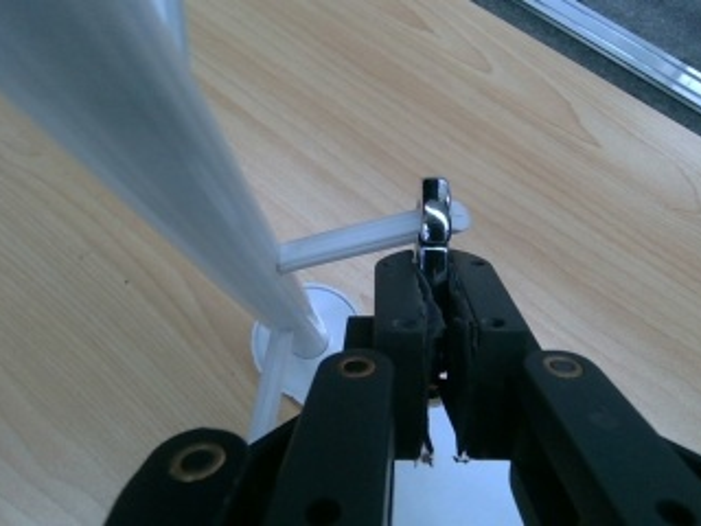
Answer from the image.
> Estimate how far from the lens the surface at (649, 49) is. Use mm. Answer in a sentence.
Seen from the camera, the surface at (649, 49) lies at a depth of 1024 mm.
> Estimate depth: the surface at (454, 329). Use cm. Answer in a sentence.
The surface at (454, 329) has a depth from the camera of 8.7 cm.
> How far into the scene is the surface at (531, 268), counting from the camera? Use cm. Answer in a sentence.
Looking through the camera, the surface at (531, 268) is about 26.2 cm away.
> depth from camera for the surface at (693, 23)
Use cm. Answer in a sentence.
The range from the camera to the surface at (693, 23) is 103.3 cm.
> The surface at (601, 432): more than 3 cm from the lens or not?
Yep.
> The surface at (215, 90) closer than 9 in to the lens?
Nope.
